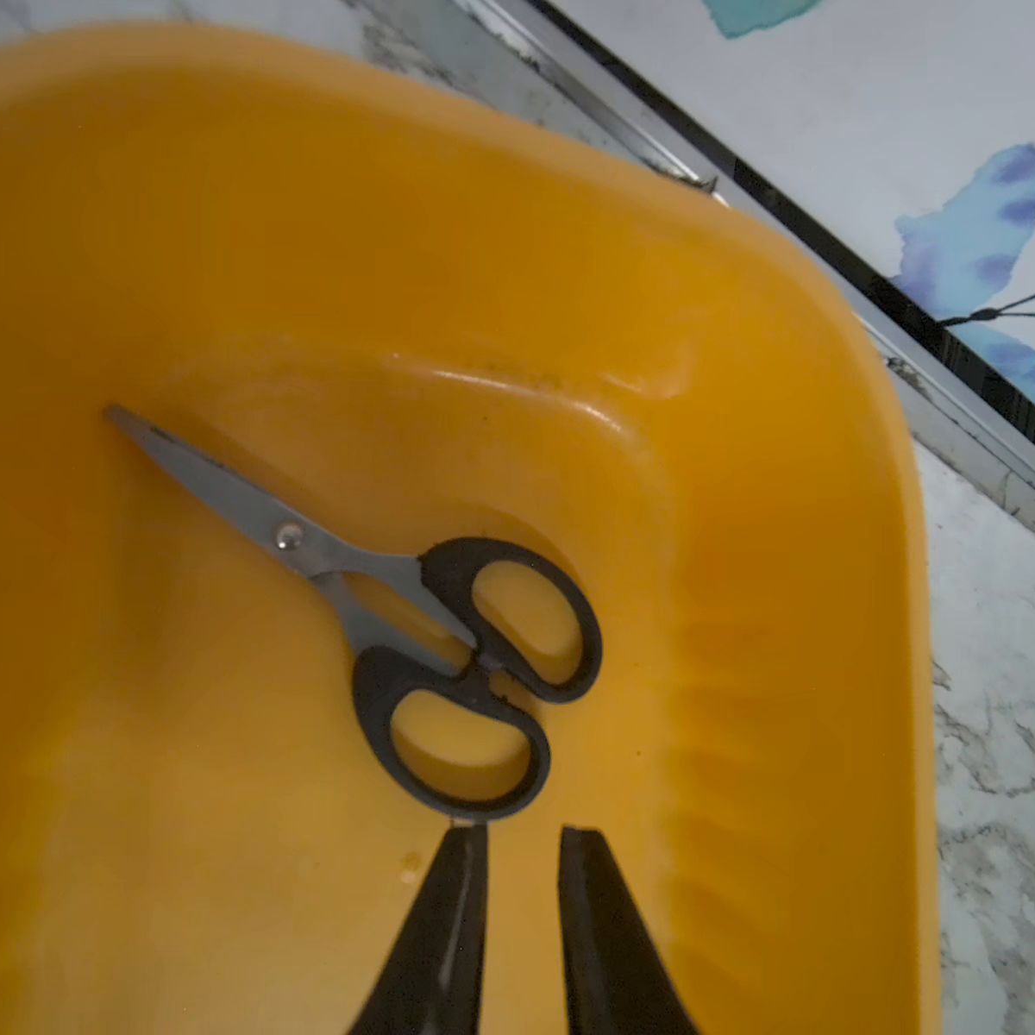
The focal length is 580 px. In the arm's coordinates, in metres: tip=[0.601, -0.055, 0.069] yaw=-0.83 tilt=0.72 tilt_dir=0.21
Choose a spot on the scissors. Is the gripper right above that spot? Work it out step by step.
Scissors: at (401, 666)
Where the gripper would land: (441, 782)
Error right in the picture ≈ -0.010 m
Error up in the picture ≈ 0.026 m
Picture right, in the arm's axes = (cos(yaw), sin(yaw)) = (cos(-0.83), sin(-0.83)) = (0.675, -0.738)
Picture up, in the arm's axes = (-sin(yaw), cos(yaw)) = (0.738, 0.675)
Move = error right × picture right + error up × picture up = -0.010 × (0.675, -0.738) + 0.026 × (0.738, 0.675) = (0.012, 0.025) m
Goal = tip + move = (0.601, -0.055) + (0.012, 0.025) = (0.613, -0.030) m
Length of the move = √(0.012² + 0.025²) = 0.028 m
Lined up (within 0.02 m)? 0.028 ≥ 0.02, so no
